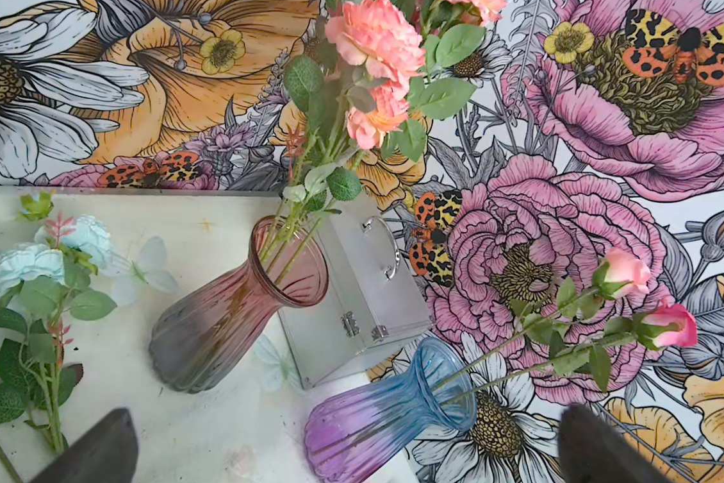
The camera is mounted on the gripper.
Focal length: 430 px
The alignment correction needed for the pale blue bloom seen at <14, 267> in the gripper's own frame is 32 centimeters left and 16 centimeters down.
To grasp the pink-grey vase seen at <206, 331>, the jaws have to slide left.
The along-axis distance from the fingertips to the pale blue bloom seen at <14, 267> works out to 27 centimeters.
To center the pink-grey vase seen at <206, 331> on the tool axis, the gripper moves 16 centimeters left and 25 centimeters down.
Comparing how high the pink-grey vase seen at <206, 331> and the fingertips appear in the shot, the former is higher.
